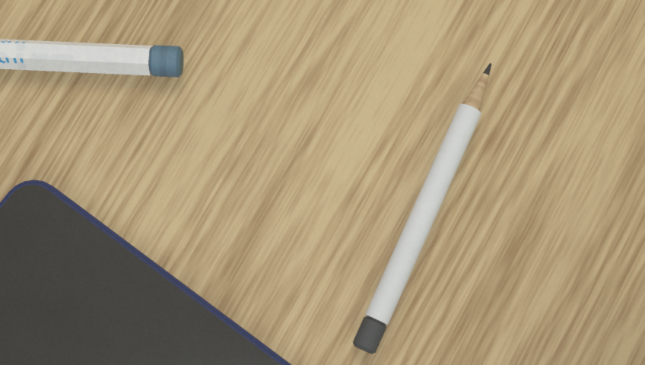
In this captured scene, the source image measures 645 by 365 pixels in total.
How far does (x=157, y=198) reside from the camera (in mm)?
338

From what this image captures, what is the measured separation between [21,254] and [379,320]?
12.1cm

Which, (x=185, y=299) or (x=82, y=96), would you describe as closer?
(x=185, y=299)

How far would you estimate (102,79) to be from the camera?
0.346m

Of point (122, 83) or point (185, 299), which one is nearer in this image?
point (185, 299)

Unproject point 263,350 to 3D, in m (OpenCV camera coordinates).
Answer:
(-0.019, 0.055, 0.319)

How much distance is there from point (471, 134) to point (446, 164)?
1.5cm

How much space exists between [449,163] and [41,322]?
0.146 metres

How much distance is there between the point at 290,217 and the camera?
33.6cm

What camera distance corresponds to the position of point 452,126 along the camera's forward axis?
1.099 feet

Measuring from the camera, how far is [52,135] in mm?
342

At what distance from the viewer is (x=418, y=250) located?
1.073ft

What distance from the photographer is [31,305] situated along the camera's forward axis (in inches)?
12.70

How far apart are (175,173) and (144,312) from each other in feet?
0.163

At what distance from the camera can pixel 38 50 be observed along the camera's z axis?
13.28 inches

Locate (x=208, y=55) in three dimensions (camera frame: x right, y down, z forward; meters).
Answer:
(-0.041, -0.045, 0.347)
